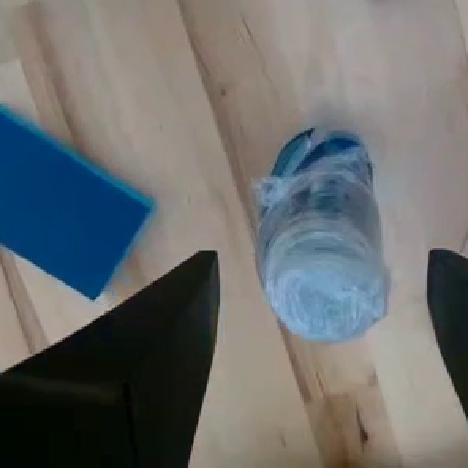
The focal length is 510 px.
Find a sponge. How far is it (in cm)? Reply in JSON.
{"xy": [21, 188], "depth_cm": 27.6}
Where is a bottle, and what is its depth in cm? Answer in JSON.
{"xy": [324, 275], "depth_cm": 11.8}
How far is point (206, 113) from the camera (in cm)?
27.8
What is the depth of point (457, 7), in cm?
26.4
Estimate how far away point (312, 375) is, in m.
0.301
